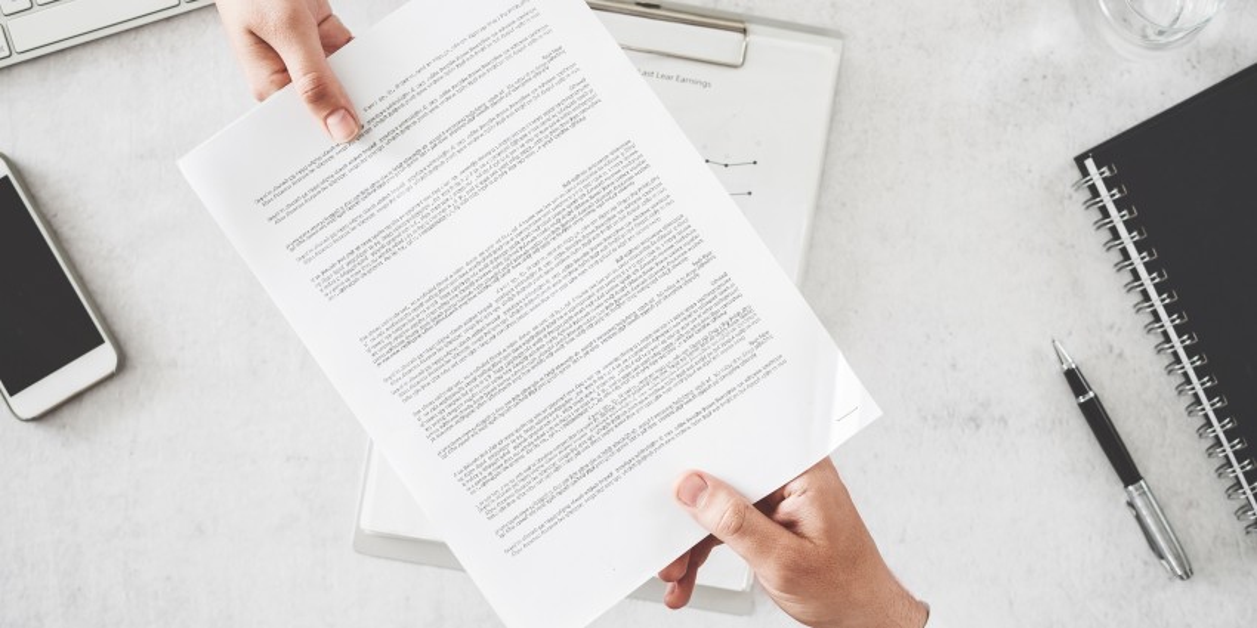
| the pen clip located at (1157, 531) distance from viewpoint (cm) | 57.0 |
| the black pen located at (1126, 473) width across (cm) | 1.0 |
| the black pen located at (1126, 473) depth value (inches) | 22.4 |
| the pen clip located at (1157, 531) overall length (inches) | 2.1 |
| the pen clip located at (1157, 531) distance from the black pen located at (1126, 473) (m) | 0.034 |
